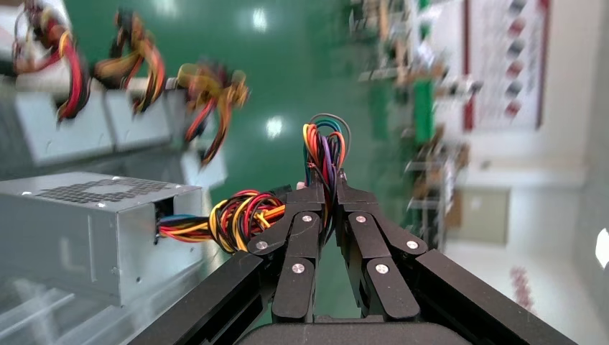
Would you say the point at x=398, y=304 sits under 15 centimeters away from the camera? Yes.
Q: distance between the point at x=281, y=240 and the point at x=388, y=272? Straight line: 3.6 centimeters.
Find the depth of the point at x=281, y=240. 10.4 centimeters.
